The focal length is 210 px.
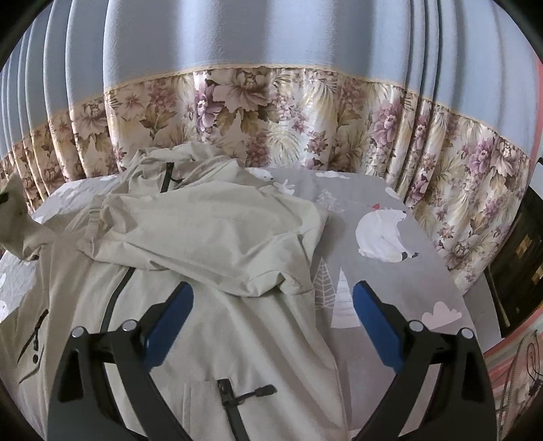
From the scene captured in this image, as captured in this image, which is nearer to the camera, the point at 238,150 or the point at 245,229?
the point at 245,229

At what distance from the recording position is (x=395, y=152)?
1.476 ft

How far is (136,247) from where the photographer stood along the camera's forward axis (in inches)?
8.77

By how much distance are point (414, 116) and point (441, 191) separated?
0.291 meters

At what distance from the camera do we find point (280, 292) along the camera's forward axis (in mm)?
213

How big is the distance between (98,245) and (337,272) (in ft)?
1.123

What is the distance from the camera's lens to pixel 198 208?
29.2 centimetres

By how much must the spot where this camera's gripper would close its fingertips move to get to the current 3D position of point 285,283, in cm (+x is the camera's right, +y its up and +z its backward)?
(1.3, -2.5, -7.5)

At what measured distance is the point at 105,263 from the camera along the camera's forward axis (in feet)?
0.722

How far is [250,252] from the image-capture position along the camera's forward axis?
239mm

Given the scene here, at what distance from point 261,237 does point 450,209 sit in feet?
2.048

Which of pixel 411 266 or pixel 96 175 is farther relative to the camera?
pixel 96 175

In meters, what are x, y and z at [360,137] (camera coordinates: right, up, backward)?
(0.251, 0.242, -0.516)

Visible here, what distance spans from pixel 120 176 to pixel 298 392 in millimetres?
594

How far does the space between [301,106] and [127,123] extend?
0.440 metres

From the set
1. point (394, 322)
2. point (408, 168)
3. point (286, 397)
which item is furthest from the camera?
point (408, 168)

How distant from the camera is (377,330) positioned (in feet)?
0.256

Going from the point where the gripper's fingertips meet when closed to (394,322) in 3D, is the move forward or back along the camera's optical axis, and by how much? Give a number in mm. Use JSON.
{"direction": "back", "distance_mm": 59}

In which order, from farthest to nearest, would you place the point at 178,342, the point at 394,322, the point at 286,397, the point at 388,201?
1. the point at 388,201
2. the point at 178,342
3. the point at 286,397
4. the point at 394,322

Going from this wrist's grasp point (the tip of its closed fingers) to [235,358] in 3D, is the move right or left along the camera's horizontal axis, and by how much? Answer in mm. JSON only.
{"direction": "left", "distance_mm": 35}

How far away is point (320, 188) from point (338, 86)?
0.839 feet

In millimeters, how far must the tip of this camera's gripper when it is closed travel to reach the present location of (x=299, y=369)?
102

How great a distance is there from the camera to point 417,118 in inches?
15.32

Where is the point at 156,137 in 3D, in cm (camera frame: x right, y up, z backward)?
(-31.8, 23.6, -47.7)

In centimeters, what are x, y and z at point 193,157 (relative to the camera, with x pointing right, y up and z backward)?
(-15.6, 13.2, -38.3)

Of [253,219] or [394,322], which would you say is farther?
[253,219]

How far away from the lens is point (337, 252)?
0.269 metres
